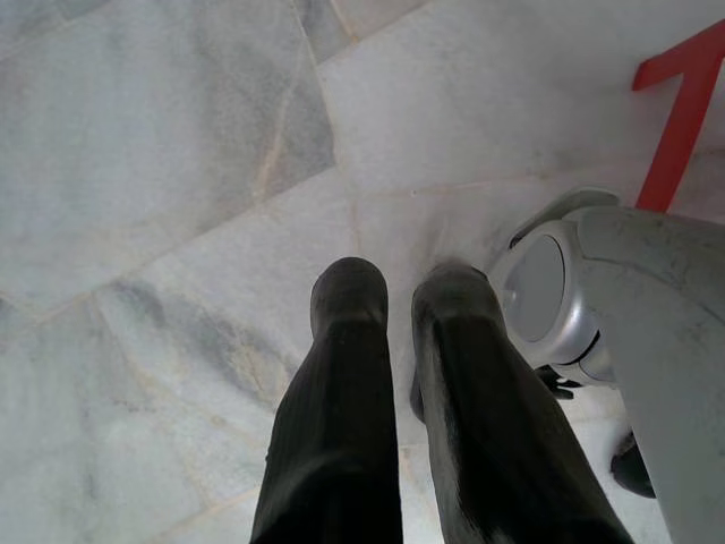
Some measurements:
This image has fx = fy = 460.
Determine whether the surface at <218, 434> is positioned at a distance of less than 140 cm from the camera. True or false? True
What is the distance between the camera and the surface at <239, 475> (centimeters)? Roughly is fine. 60 cm
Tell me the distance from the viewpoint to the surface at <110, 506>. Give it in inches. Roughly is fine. 24 in
